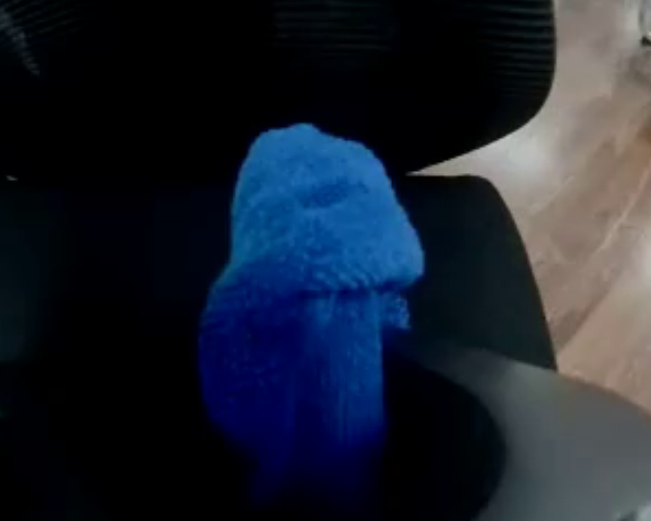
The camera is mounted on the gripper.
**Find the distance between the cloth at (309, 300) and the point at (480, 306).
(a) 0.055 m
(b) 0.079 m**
b

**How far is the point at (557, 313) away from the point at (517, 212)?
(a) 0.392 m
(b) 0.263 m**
b

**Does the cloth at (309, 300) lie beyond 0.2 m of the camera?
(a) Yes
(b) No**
b

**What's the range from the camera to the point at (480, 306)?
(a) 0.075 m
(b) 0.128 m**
b

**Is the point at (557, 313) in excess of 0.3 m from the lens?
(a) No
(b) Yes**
b

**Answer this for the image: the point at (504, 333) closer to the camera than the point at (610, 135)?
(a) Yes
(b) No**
a

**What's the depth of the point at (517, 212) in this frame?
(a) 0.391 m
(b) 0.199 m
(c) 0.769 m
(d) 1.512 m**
c

